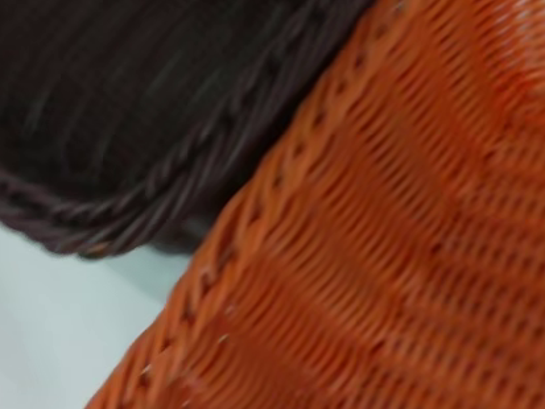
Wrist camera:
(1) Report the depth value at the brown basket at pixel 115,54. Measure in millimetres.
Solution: Estimated at 371 mm.
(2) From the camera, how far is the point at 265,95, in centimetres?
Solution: Estimated at 23.8 cm.
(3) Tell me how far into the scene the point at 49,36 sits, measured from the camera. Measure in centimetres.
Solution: Approximately 38.4 cm.
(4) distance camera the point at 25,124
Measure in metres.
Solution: I'd estimate 0.361 m.
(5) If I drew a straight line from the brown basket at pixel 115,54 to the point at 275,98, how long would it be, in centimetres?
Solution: The distance is about 15.6 cm.
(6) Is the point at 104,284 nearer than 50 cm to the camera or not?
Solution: yes
